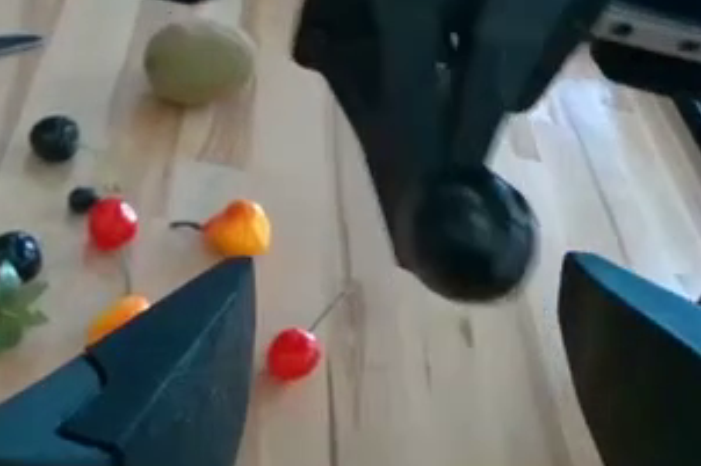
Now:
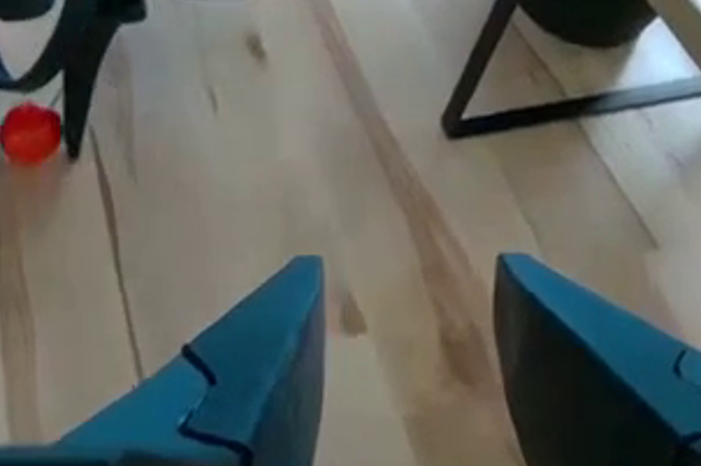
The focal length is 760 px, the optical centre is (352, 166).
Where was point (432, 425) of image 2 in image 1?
out of view
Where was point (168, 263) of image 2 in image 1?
out of view
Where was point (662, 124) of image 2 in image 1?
out of view
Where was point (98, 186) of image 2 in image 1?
[327, 422]
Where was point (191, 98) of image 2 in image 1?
[411, 362]
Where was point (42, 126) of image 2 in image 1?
[305, 356]
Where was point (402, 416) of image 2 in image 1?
out of view
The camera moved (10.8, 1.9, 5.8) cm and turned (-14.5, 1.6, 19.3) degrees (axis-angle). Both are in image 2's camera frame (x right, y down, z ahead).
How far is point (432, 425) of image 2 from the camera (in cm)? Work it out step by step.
In image 1: out of view, so can't triangulate
Depth: about 27.7 cm
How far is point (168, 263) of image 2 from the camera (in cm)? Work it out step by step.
In image 1: out of view, so can't triangulate
Depth: about 29.7 cm
